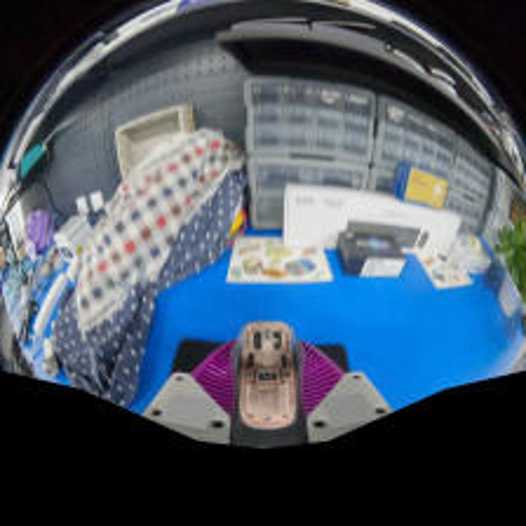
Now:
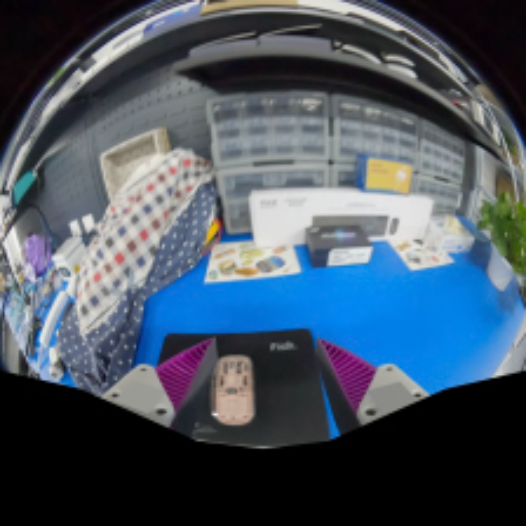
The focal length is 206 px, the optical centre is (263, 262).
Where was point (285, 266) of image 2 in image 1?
[315, 271]
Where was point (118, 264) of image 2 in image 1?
[128, 253]
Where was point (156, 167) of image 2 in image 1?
[179, 147]
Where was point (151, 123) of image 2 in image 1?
[176, 99]
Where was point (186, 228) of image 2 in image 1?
[210, 218]
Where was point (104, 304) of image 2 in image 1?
[108, 297]
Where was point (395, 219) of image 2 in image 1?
[425, 233]
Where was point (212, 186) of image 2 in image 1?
[241, 174]
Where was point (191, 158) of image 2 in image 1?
[220, 140]
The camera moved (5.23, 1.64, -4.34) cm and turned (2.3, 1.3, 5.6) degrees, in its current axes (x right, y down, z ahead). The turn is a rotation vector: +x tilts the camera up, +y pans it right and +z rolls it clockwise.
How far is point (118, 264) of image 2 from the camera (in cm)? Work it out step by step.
In image 1: (128, 253)
Lens distortion: too large to triangulate
Estimated depth ≈ 34.1 cm
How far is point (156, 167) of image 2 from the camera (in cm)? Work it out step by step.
In image 1: (179, 147)
Lens distortion: too large to triangulate
Estimated depth ≈ 42.9 cm
